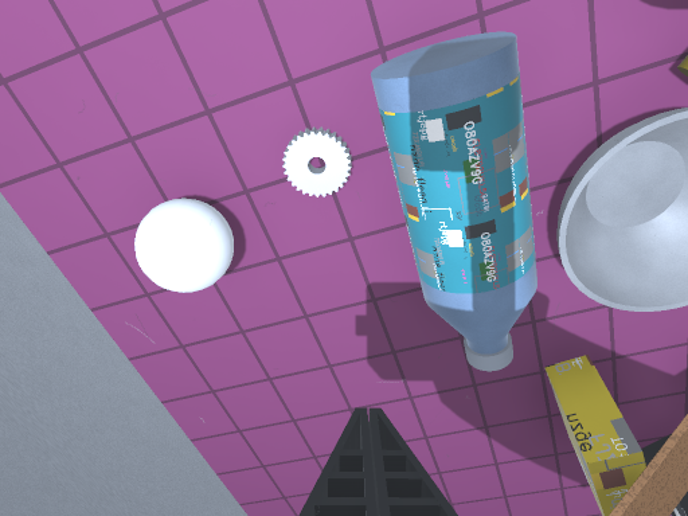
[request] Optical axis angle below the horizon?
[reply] 58°.
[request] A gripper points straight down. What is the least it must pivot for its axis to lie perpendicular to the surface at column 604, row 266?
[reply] 58°.
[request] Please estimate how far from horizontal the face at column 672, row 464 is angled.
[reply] 37°.
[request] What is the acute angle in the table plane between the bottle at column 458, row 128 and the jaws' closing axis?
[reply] 74°.
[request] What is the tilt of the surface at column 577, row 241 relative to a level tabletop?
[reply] 56°.
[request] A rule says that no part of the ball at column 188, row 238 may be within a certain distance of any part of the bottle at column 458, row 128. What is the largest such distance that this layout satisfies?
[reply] 104 millimetres.
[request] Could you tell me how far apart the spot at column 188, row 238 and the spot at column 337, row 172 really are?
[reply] 92 millimetres.
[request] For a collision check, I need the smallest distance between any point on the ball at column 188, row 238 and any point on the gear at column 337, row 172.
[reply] 45 millimetres.
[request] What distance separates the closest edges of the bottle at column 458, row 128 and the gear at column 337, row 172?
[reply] 28 millimetres.
